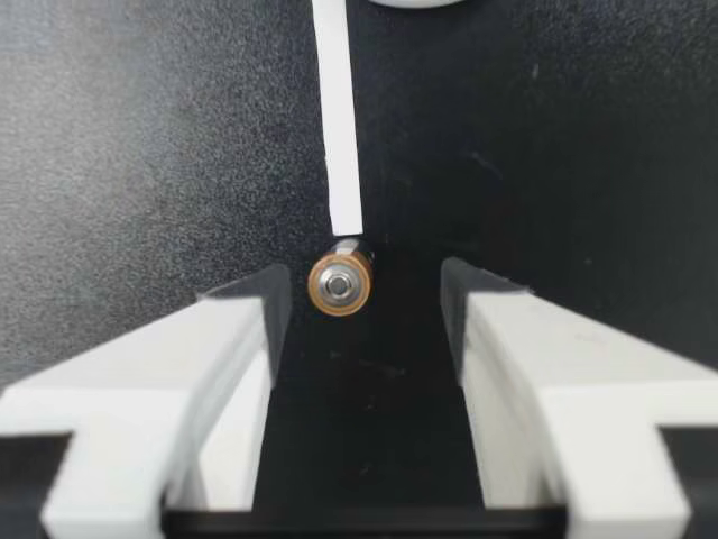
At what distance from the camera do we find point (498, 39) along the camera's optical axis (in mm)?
196

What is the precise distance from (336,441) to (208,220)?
2.96 inches

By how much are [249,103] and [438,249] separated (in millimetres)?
67

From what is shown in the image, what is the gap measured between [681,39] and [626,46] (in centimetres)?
1.5

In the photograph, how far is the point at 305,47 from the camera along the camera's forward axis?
0.652 ft

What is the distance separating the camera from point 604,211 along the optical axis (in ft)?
0.66

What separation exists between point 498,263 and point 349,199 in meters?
0.05

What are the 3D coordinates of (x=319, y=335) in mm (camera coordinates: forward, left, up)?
(209, 11, -16)

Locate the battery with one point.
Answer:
(340, 284)

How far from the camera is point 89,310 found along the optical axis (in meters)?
0.21

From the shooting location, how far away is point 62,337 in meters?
0.21

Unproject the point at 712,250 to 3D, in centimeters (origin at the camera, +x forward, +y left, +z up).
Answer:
(20.1, -10.0, 0.8)

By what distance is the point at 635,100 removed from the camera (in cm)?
19.6

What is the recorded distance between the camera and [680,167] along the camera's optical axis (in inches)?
7.79

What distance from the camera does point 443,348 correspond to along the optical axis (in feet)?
0.68
